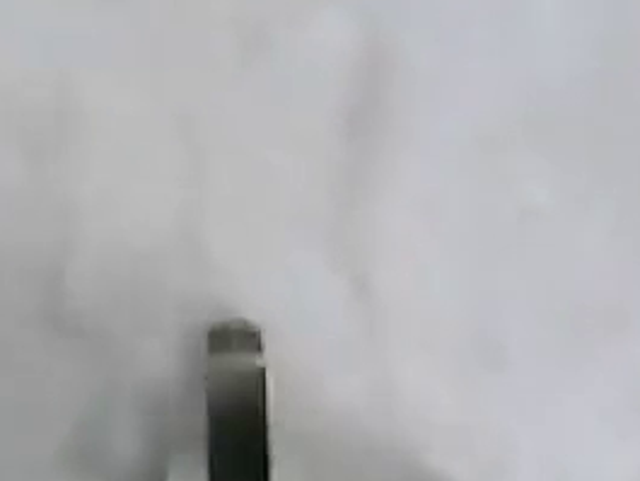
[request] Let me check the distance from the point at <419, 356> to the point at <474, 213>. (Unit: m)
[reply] 0.017
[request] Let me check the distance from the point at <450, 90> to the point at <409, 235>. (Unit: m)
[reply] 0.016
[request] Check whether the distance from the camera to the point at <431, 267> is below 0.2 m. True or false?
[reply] True
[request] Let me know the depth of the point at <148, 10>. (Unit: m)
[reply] 0.109
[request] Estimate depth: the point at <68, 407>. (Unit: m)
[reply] 0.123
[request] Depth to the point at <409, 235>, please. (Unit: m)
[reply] 0.118
